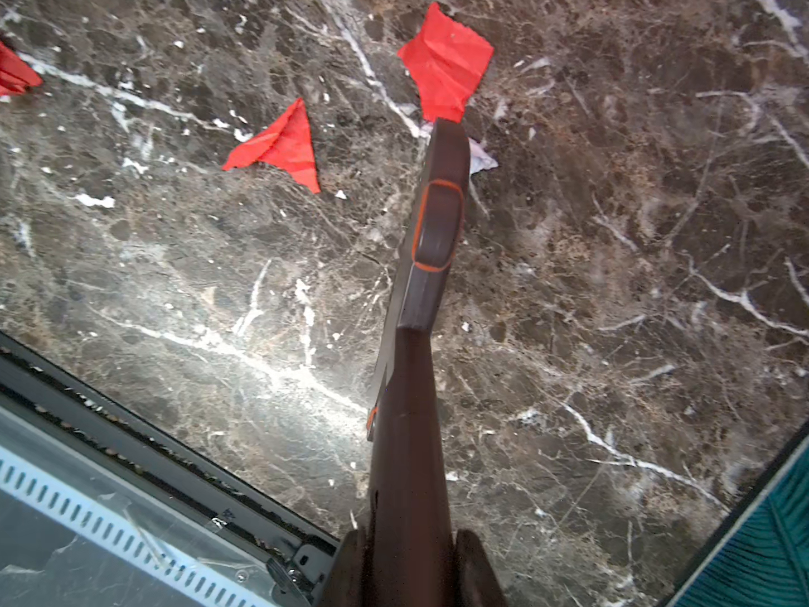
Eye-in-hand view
A grasp on the red scrap at pixel [446, 56] requires a jaw opening of about 61 millimeters.
